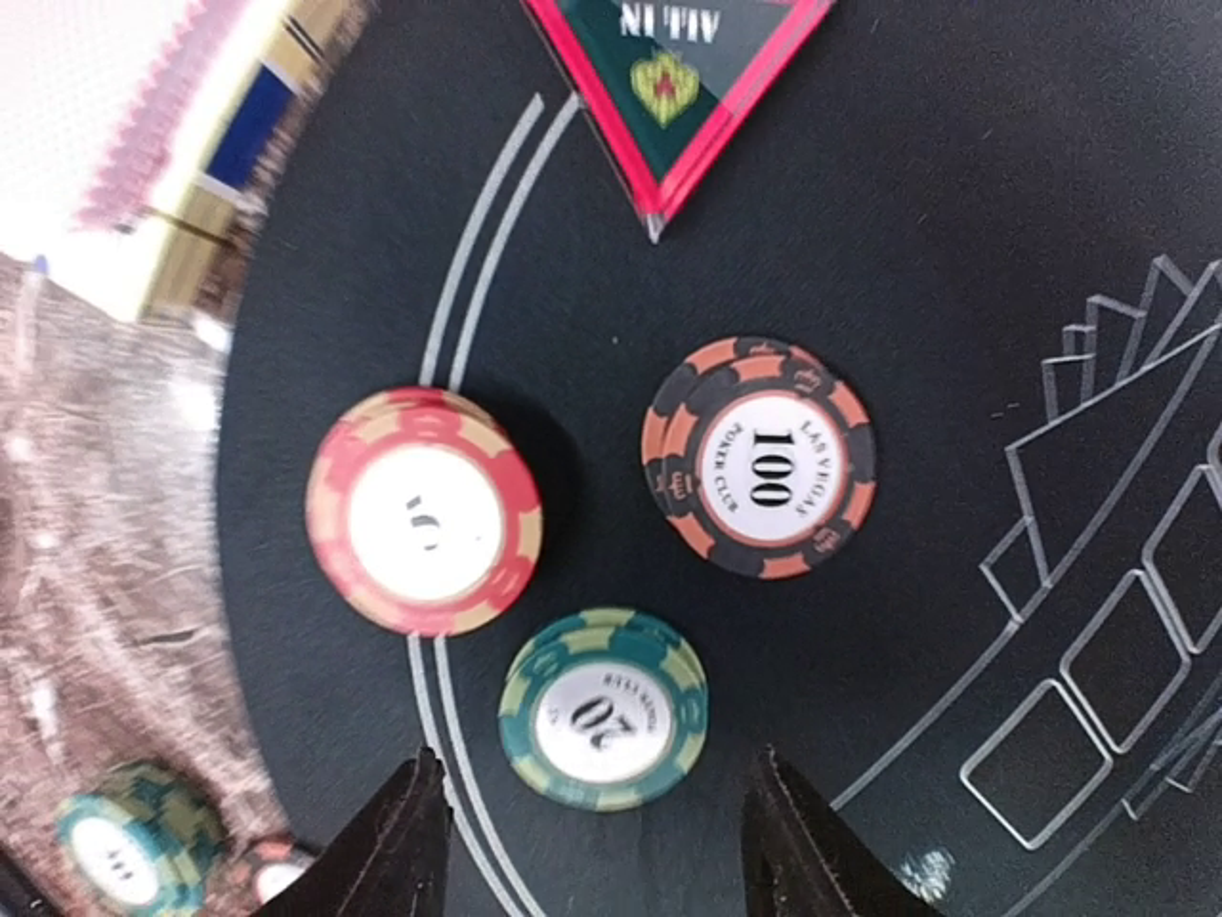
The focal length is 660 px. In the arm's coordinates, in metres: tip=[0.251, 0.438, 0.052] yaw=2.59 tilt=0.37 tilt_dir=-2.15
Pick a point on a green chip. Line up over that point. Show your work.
Green chip: pixel (631, 619)
Where the gripper would land: (595, 724)
Error right in the picture ≈ 0.007 m
Error up in the picture ≈ 0.019 m
Picture right, in the arm's axes = (cos(yaw), sin(yaw)) = (cos(2.59), sin(2.59)) = (-0.852, 0.524)
Picture up, in the arm's axes = (-sin(yaw), cos(yaw)) = (-0.524, -0.852)
Move = error right · picture right + error up · picture up = 0.007 · (-0.852, 0.524) + 0.019 · (-0.524, -0.852) = (-0.016, -0.013) m
Target = tip + move = (0.251, 0.438) + (-0.016, -0.013) = (0.235, 0.425) m
Length of the move = √((-0.016)² + (-0.013)²) = 0.021 m
Lined up before the move (within 0.02 m)? 0.021 ≥ 0.02, so no
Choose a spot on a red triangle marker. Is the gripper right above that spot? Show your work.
Red triangle marker: pixel (669, 77)
Where the gripper would land: (595, 724)
Error right in the picture ≈ 0.014 m
Error up in the picture ≈ 0.122 m
Picture right, in the arm's axes = (cos(yaw), sin(yaw)) = (cos(2.59), sin(2.59)) = (-0.852, 0.524)
Picture up, in the arm's axes = (-sin(yaw), cos(yaw)) = (-0.524, -0.852)
Move = error right · picture right + error up · picture up = 0.014 · (-0.852, 0.524) + 0.122 · (-0.524, -0.852) = (-0.076, -0.097) m
Target = tip + move = (0.251, 0.438) + (-0.076, -0.097) = (0.175, 0.341) m
Length of the move = √((-0.076)² + (-0.097)²) = 0.123 m
Lined up (within 0.02 m)? 0.123 ≥ 0.02, so no
